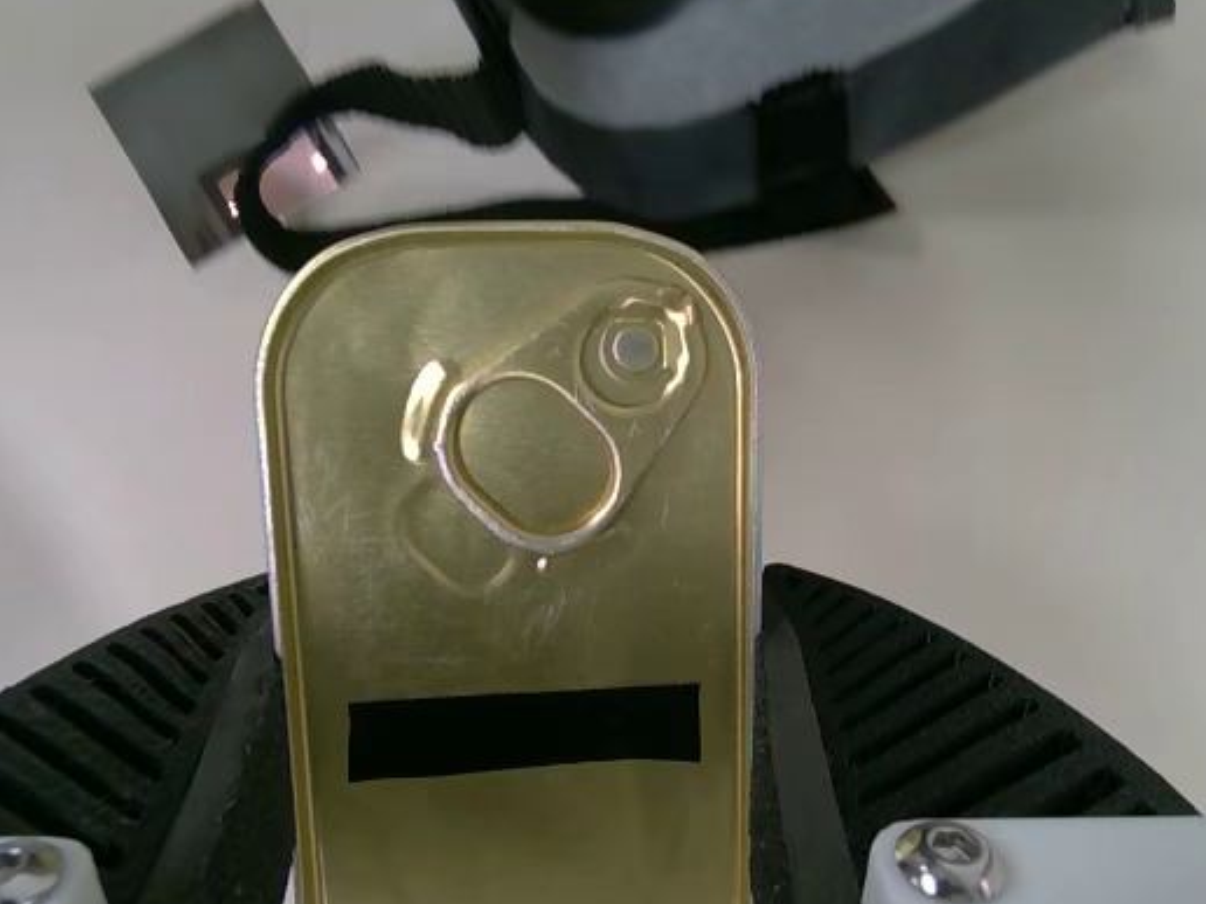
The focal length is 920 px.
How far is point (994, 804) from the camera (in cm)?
7.5
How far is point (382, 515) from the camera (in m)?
0.101
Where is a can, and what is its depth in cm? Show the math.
Position in the image: (510, 407)
Edge pixels: (280, 643), (754, 632)
Apparent size = sqrt((754 - 280)**2 + (643 - 632)**2) = 474 px
Actual size ~ 5.3 cm
Depth = focal length * actual size / apparent size = 920 * 5.3 / 474 = 10.3 cm
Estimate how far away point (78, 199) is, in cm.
27.7
